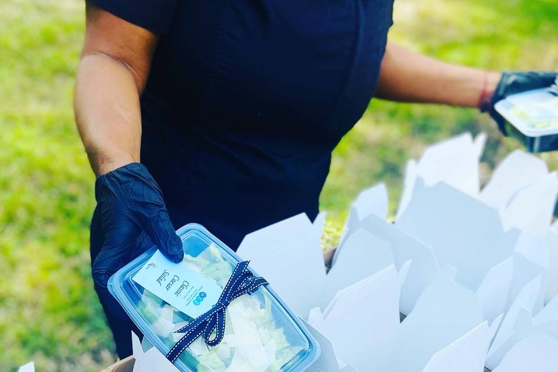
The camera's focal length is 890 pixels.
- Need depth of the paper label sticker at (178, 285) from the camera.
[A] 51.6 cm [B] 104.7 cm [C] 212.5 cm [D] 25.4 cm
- B
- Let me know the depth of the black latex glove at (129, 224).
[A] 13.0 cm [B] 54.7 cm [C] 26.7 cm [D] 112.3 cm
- D
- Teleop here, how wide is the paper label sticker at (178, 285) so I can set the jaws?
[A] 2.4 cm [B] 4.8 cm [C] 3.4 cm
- B
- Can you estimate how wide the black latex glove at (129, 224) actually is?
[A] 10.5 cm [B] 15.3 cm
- A
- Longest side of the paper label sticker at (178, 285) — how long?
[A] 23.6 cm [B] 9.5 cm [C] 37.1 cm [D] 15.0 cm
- B
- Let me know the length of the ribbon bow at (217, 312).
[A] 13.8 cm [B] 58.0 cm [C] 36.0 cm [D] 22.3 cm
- A
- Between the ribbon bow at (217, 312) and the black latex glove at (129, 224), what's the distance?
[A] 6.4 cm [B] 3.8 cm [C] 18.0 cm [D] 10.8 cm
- C
